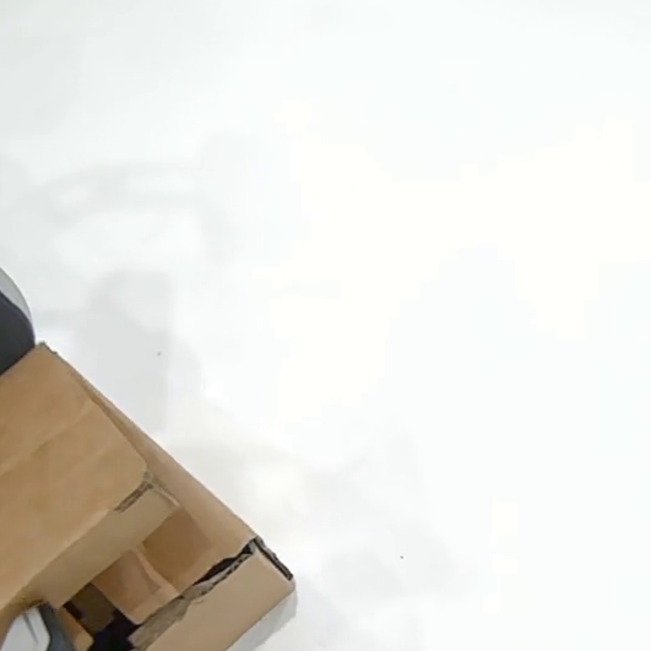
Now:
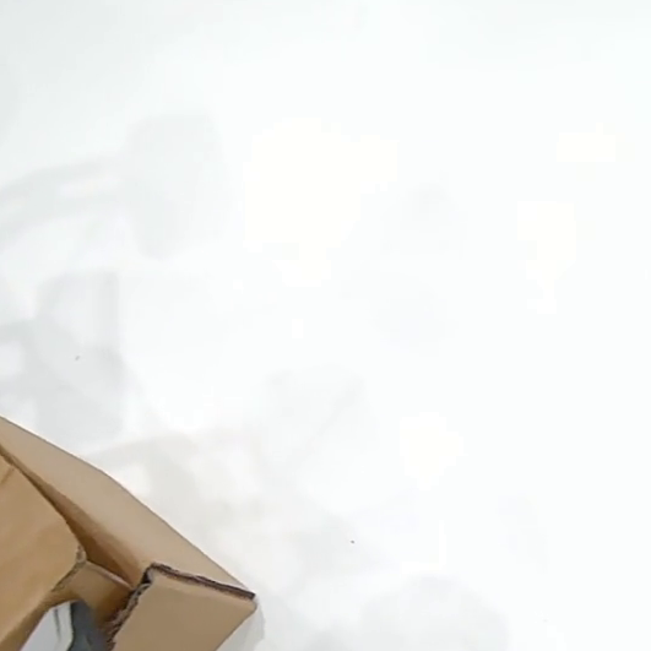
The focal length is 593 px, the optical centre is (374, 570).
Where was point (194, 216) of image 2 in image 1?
[255, 232]
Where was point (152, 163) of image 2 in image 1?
[219, 176]
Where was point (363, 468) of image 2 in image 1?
[391, 482]
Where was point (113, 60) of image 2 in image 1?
[187, 70]
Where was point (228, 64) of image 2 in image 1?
[298, 95]
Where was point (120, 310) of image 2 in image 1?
[178, 309]
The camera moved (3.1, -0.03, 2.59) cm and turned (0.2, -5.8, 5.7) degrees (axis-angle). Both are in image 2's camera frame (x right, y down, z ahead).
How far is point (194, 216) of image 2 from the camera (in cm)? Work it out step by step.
Same point in image 1: (255, 232)
Lens distortion: too large to triangulate
Depth by eye ≈ 22.8 cm
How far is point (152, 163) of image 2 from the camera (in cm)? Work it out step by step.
Same point in image 1: (219, 176)
Lens distortion: too large to triangulate
Depth by eye ≈ 23.3 cm
